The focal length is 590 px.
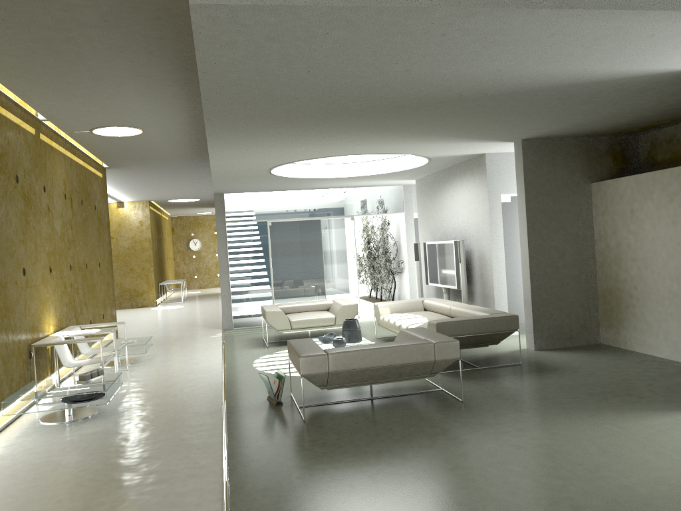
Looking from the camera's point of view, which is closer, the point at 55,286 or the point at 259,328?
the point at 55,286

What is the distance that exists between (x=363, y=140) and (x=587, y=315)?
12.3 ft

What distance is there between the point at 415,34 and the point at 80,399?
4.60 metres

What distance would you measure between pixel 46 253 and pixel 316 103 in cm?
429

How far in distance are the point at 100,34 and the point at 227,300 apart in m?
7.52

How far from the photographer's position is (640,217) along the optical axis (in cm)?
685

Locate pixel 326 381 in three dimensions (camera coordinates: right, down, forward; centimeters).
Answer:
(-13, 112, 524)

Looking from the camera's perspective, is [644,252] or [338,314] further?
[338,314]

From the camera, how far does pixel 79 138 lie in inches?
334

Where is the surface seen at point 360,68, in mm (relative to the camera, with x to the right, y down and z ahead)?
(134, -1276, 4019)

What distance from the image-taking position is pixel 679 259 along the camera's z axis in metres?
6.30

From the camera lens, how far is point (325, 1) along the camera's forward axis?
9.63 ft

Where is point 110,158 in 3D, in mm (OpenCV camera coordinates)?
(-4037, -1700, 10362)

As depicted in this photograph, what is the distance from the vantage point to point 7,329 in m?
5.76

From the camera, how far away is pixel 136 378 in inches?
295

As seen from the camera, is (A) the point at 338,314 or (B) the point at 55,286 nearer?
(B) the point at 55,286

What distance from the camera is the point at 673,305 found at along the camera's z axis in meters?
6.43

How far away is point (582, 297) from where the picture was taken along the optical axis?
25.2 ft

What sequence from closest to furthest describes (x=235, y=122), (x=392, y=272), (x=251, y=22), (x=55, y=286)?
1. (x=251, y=22)
2. (x=235, y=122)
3. (x=55, y=286)
4. (x=392, y=272)

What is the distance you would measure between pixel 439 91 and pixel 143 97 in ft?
11.6

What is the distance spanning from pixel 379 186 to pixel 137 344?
607 cm

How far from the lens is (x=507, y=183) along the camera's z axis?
859cm

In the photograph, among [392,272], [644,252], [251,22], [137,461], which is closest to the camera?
[251,22]
